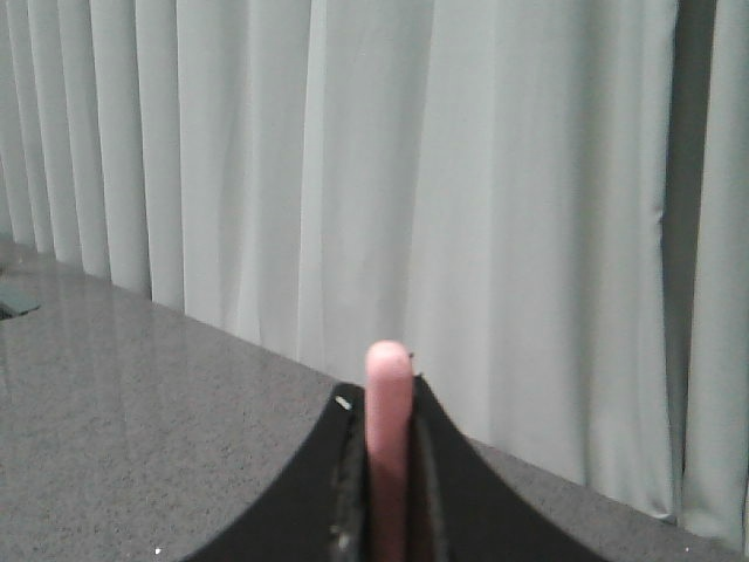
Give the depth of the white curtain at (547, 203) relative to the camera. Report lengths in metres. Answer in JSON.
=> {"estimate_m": 0.593}
